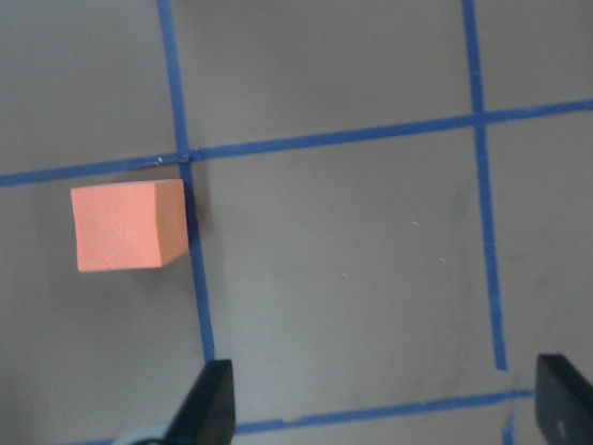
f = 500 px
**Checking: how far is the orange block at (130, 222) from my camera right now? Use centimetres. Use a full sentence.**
From the viewpoint of this photo, the orange block at (130, 222) is 34.8 centimetres away.

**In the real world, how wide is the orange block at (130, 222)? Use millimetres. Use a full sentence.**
From the image, the width of the orange block at (130, 222) is estimated at 79 millimetres.

